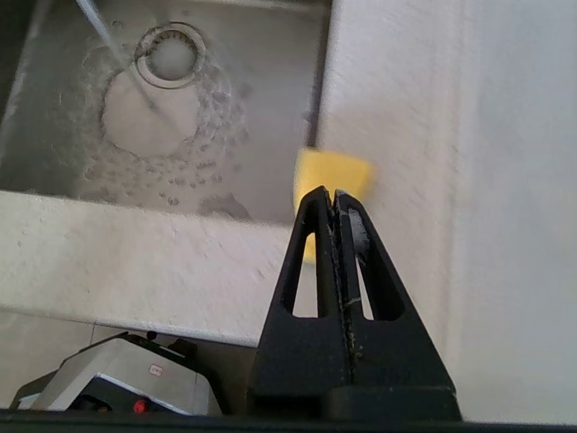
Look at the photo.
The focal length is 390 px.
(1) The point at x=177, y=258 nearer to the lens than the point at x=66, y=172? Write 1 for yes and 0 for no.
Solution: 1
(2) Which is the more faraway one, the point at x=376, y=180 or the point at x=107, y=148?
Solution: point at x=107, y=148
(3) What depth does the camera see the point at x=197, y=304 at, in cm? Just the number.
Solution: 33.9
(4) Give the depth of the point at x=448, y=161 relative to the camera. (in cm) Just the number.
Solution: 32.6
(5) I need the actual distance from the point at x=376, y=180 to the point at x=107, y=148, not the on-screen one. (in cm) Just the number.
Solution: 44.0
